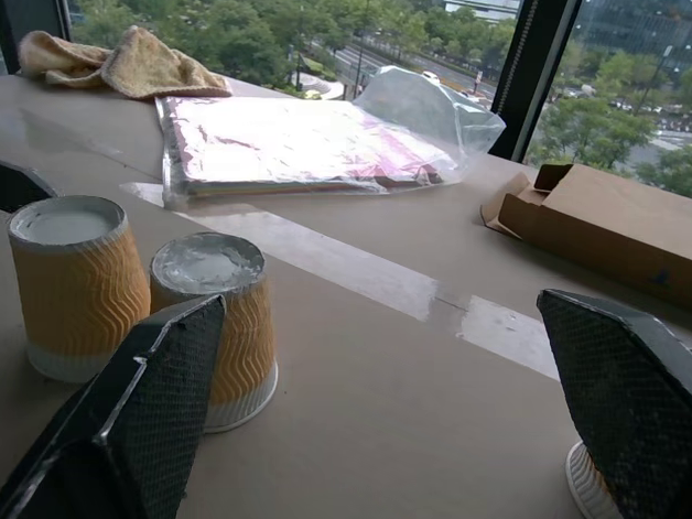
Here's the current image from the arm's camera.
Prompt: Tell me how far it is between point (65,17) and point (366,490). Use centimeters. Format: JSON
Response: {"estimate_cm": 128.5}

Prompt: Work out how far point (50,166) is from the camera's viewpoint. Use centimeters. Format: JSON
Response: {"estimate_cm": 41.2}

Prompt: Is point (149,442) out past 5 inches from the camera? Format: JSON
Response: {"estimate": false}

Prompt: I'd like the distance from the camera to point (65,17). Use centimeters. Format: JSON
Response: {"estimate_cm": 103.5}

